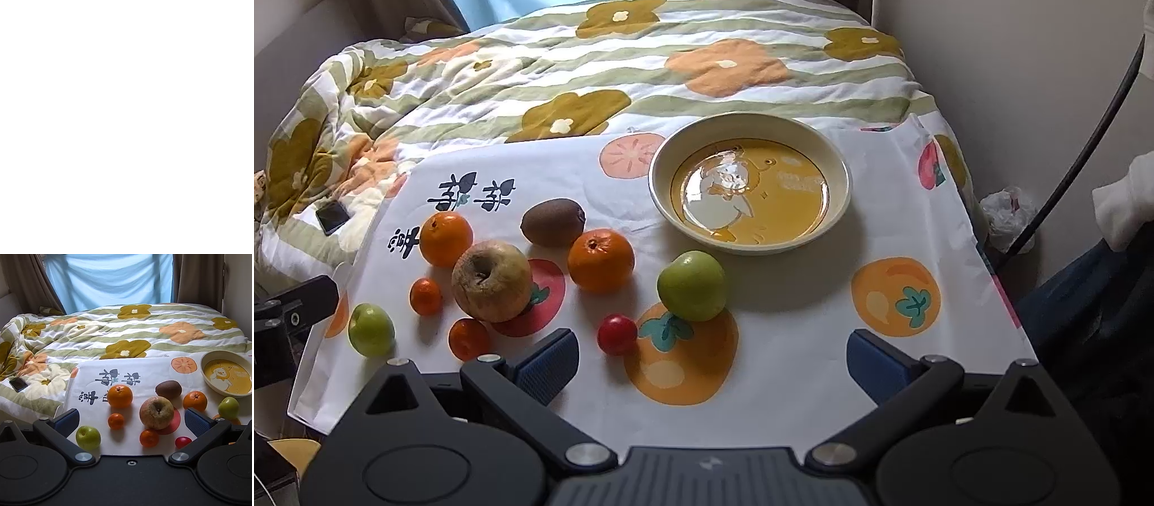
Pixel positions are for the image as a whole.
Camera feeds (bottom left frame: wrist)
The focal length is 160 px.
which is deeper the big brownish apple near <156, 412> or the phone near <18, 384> the phone
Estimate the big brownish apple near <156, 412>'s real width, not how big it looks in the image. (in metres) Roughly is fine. ~0.07m
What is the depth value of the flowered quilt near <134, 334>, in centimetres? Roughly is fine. ~102cm
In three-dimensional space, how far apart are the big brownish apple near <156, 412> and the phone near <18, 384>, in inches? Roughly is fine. ~32in
